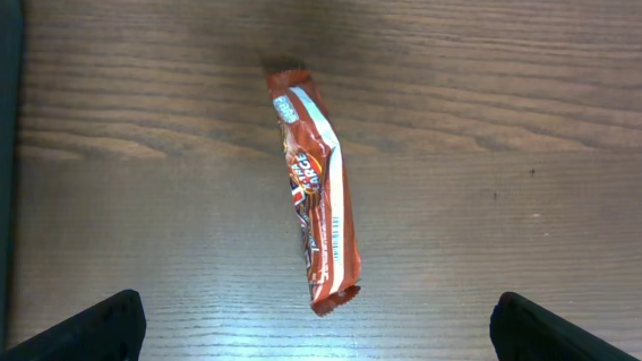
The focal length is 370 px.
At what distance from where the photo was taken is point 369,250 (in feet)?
0.937

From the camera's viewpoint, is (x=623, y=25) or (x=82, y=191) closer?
(x=82, y=191)

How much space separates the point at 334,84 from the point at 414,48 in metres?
0.073

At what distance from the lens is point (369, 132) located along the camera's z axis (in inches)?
11.41

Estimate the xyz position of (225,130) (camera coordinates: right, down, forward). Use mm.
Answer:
(-72, -38, 278)

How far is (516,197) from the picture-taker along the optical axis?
0.300 meters

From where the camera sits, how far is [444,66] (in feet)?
0.980

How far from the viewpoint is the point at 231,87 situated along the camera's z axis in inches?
11.02

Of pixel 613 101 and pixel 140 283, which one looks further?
pixel 613 101

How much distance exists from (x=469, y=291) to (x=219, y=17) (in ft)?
0.952

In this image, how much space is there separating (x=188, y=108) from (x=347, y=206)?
0.458 ft

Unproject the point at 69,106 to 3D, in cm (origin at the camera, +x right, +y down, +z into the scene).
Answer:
(-18.5, -5.4, 26.7)

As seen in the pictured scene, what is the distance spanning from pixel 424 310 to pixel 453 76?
0.189m

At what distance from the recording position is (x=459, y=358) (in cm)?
28.8

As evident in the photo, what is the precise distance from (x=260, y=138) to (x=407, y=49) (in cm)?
13.7

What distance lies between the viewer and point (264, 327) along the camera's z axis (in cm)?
27.5

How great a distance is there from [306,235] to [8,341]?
0.224 metres

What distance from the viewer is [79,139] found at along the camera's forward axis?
0.874 feet

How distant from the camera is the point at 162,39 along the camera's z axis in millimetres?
276

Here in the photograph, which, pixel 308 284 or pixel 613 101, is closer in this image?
pixel 308 284

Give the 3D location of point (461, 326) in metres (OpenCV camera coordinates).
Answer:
(0.111, 0.116, 0.290)
